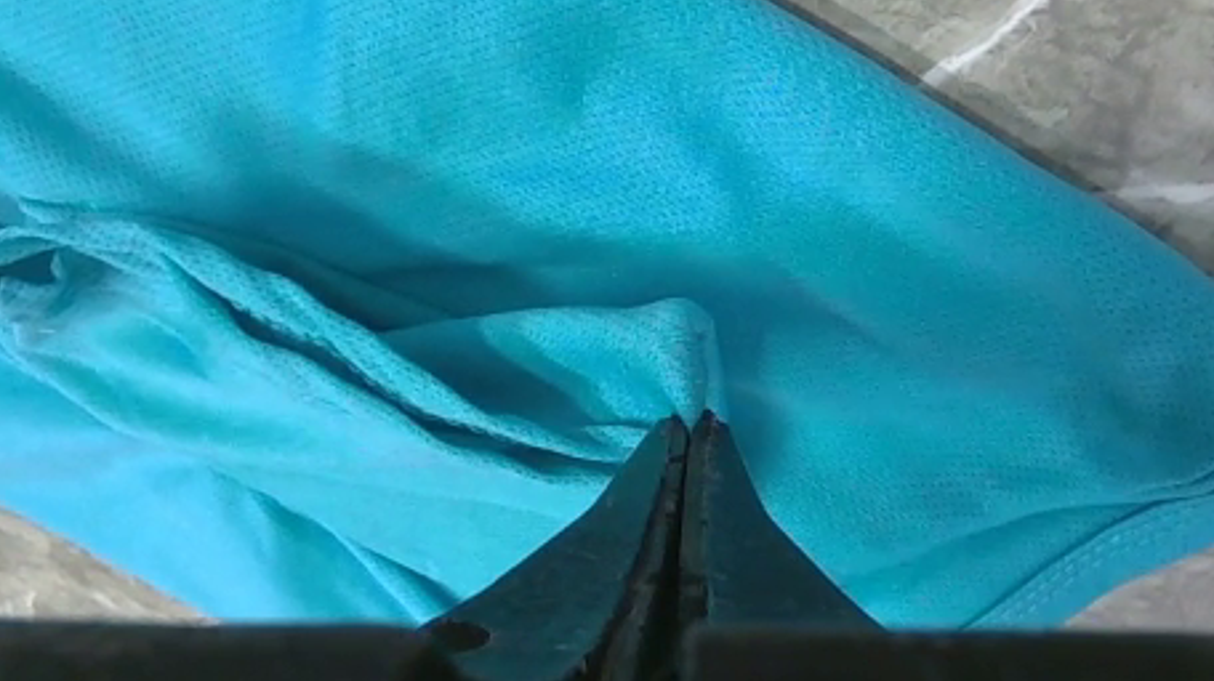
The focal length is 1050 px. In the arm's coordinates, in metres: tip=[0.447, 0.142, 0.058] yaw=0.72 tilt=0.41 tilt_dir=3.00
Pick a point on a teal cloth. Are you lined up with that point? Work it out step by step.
Teal cloth: pixel (320, 179)
Spot straight below the gripper: (750, 326)
Gap right in the image ≈ -0.079 m
Gap up in the image ≈ 0.017 m
Image right, in the arm's axes = (cos(yaw), sin(yaw)) = (cos(0.72), sin(0.72)) = (0.752, 0.659)
Image up, in the arm's axes = (-sin(yaw), cos(yaw)) = (-0.659, 0.752)
Move = gap right · image right + gap up · image up = -0.079 · (0.752, 0.659) + 0.017 · (-0.659, 0.752) = (-0.071, -0.039) m
Goal = tip + move = (0.447, 0.142) + (-0.071, -0.039) = (0.376, 0.103) m
Length of the move = √((-0.071)² + (-0.039)²) = 0.081 m
Lined up (within 0.02 m)? 0.081 ≥ 0.02, so no
